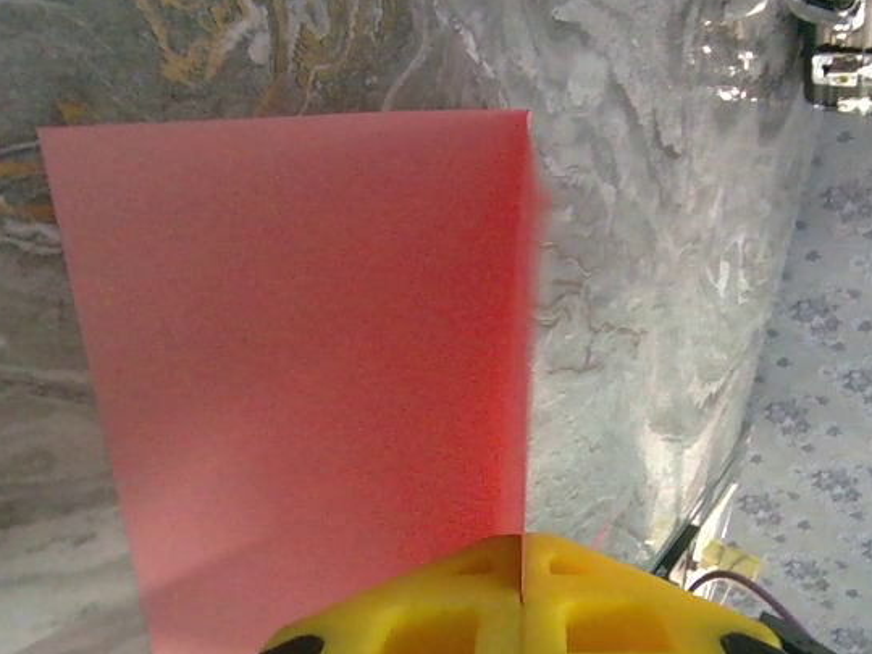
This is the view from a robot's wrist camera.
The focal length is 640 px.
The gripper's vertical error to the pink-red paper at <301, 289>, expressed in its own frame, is 1.3 inches up.
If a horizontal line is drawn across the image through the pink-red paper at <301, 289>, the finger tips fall below it.
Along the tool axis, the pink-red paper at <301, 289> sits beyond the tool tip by 1.2 inches.
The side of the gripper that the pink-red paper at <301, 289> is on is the left.
